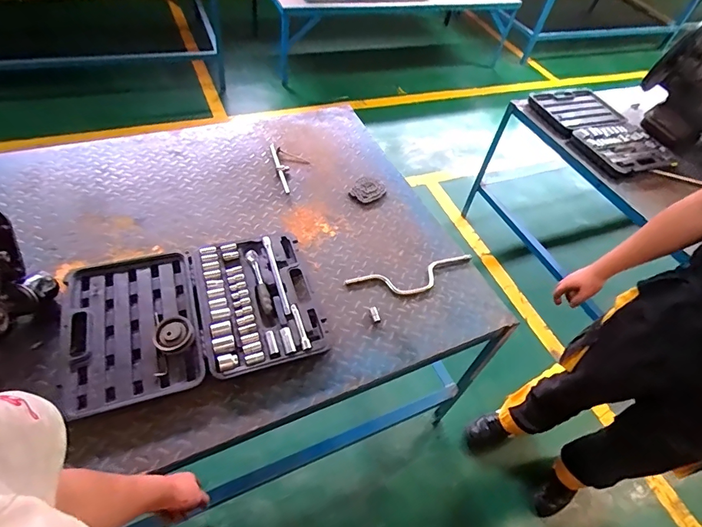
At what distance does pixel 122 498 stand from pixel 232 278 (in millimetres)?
540

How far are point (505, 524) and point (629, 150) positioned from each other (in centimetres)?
139.4

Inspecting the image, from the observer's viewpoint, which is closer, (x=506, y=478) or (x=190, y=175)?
(x=190, y=175)

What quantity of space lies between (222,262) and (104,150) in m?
0.545

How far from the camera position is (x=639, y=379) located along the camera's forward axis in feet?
2.999

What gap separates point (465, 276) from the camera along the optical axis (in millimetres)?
1127

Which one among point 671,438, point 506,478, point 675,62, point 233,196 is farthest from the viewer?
point 675,62

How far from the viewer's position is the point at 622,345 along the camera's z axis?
0.905 metres

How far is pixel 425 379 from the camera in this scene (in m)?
1.354

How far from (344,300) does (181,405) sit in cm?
42.8

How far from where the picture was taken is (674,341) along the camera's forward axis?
0.813 meters

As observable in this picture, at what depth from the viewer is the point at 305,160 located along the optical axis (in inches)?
52.96

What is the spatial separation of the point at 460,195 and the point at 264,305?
1774mm

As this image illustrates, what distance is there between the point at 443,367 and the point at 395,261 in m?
0.447

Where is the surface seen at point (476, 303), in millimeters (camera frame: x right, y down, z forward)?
(324, 102, 1073)

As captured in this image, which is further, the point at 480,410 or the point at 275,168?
the point at 480,410

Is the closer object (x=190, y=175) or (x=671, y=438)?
(x=671, y=438)

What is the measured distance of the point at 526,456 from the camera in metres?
1.419

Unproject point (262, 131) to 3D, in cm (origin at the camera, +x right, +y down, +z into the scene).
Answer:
(-30.8, -46.2, 145.5)

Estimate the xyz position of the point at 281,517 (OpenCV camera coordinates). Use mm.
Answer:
(-210, 770, 1264)

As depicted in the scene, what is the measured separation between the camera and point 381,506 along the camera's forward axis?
1.314 meters

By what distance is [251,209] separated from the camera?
1.204m

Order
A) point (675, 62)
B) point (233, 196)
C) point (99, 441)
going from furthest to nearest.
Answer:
point (675, 62), point (233, 196), point (99, 441)
